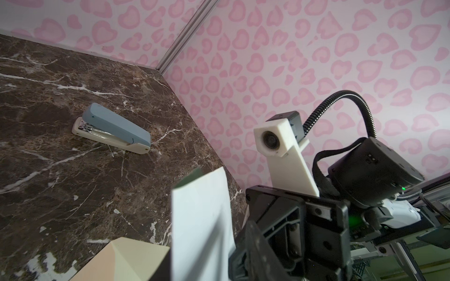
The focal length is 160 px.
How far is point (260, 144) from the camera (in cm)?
16.8
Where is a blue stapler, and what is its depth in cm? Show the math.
Pixel: (102, 126)
Edge pixels: (109, 145), (118, 114)
Span in pixels = √((118 - 109)² + (145 - 114)²) = 32 px
True span ≈ 6.9 cm
Depth = focal length × true span / span in pixels = 160 × 6.9 / 32 = 34.5 cm
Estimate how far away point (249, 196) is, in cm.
19.9
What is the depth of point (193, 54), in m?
0.728
